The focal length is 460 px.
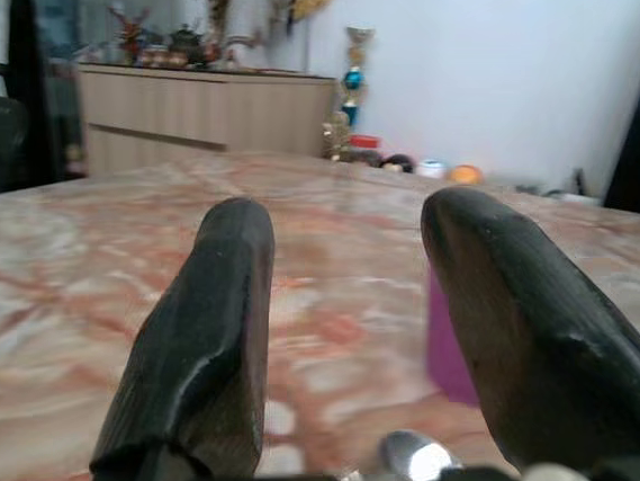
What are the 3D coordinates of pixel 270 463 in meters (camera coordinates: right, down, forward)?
(-0.025, 0.113, 0.231)

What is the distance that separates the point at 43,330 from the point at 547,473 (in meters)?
0.35

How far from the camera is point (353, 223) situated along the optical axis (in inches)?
23.93

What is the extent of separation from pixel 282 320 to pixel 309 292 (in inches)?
2.20

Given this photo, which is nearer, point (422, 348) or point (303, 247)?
point (422, 348)

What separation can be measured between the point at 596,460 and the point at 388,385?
234 millimetres

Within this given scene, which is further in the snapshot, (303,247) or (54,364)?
(303,247)

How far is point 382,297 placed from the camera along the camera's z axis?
41.1 cm

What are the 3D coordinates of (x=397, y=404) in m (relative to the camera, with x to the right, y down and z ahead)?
(0.047, 0.100, 0.280)

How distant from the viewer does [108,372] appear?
28.5 cm

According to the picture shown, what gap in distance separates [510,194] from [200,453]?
0.88m

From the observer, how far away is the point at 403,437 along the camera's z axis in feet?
0.74

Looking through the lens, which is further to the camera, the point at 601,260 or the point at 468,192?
the point at 601,260

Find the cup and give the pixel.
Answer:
[447, 353]

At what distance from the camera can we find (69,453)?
226 millimetres

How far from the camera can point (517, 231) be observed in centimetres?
7.3

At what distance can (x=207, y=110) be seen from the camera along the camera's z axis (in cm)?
117.5

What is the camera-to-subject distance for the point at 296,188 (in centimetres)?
76.6
